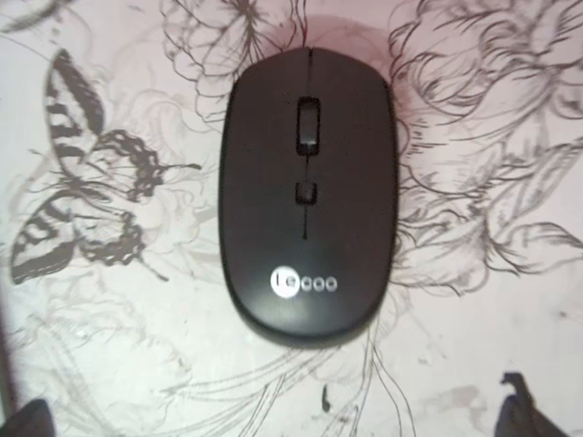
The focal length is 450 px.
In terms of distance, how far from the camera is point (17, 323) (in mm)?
187

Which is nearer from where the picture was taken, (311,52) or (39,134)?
(311,52)

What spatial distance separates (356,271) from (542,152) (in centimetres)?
7.5

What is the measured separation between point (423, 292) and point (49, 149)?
0.151m

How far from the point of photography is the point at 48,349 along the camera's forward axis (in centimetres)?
19.0

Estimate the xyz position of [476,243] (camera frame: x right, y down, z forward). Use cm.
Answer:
(6.6, 0.7, 16.6)

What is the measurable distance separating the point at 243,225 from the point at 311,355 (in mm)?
66

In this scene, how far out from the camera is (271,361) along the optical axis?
0.185m

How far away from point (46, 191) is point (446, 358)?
0.166 meters

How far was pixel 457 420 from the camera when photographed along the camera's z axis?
0.186 metres

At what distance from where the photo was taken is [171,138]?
0.530 ft

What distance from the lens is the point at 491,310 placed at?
17.2 centimetres

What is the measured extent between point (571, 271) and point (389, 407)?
0.083m

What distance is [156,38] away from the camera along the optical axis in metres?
0.151

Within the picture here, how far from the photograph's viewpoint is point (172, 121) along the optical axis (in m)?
0.160

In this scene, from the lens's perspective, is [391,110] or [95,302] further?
[95,302]

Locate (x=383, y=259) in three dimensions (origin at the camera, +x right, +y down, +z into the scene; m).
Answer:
(0.028, 0.011, 0.144)

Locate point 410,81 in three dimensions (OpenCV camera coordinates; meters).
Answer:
(0.040, -0.044, 0.151)

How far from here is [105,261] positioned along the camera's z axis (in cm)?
17.7

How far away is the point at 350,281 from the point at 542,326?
8.1 cm

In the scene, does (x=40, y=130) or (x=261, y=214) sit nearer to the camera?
(x=261, y=214)
